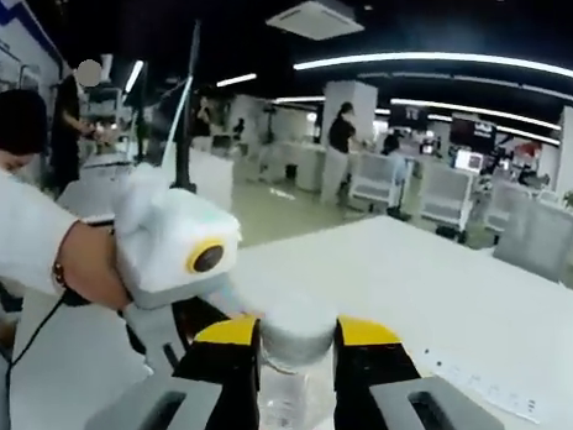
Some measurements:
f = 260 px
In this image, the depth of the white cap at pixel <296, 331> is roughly 4 inches.
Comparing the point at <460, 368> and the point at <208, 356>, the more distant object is the point at <460, 368>.
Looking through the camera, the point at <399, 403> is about 2 inches away.
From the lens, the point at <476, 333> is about 14 inches away.
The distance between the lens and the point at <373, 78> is 198 inches.
